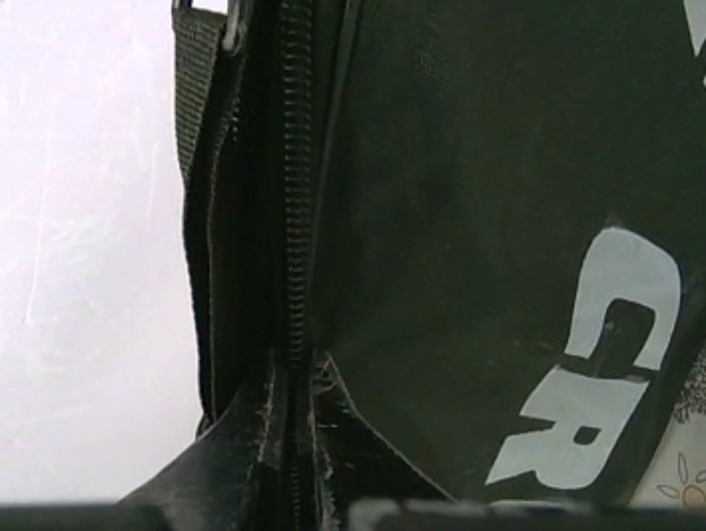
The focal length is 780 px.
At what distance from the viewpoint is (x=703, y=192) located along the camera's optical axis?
0.261 m

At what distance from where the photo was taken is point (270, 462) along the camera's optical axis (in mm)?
91

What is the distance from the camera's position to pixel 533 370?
25.2cm

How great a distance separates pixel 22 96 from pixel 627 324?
63.4cm

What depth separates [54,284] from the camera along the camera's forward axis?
74.0 cm

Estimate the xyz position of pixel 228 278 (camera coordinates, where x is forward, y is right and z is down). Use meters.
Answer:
(0.135, -0.022, 0.002)

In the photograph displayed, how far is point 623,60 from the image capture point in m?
0.222

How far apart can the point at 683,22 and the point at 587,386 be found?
11.8 cm

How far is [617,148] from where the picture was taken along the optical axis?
23.5 cm

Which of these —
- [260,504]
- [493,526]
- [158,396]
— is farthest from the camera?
[158,396]

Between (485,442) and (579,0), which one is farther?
(485,442)

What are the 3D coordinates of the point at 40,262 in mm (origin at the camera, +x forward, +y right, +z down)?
(734, -301, -3)

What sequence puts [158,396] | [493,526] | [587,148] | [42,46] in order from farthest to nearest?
[158,396], [42,46], [587,148], [493,526]

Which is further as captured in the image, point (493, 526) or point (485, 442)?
point (485, 442)

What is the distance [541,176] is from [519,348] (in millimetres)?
54

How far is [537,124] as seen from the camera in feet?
0.702

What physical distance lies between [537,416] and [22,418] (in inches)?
24.17

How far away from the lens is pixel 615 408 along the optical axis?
0.919 feet

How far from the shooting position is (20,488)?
2.415ft

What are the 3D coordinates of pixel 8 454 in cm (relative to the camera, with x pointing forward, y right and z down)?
(73.1, -33.3, 18.3)

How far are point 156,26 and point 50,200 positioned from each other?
0.660 ft

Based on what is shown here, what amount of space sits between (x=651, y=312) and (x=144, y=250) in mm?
590

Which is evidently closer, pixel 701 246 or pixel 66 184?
pixel 701 246
